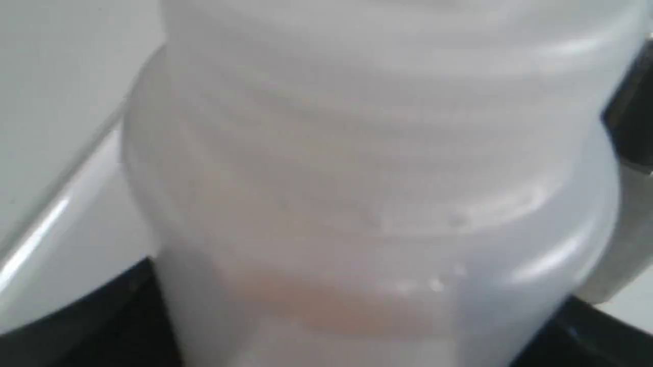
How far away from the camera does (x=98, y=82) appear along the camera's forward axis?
40.2cm

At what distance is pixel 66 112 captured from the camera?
0.376 metres

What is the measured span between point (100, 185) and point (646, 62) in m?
0.332

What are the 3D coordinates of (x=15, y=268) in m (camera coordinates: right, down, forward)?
(-0.190, 0.059, 0.279)

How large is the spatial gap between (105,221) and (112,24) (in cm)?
25.4

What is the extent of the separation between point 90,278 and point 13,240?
66mm

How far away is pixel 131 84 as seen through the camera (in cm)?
40.0

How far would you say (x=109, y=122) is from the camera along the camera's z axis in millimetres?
367

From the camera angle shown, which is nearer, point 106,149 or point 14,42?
point 106,149

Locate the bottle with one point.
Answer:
[357, 178]

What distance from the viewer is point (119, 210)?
0.309 metres

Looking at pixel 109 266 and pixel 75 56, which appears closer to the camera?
pixel 109 266

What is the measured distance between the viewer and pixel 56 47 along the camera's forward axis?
17.25 inches

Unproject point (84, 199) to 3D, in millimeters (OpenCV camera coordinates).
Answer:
(-166, 19, 314)

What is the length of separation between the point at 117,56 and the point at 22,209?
0.584ft

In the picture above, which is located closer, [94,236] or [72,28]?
[94,236]

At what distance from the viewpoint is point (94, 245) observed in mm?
291

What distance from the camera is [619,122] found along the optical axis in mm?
225
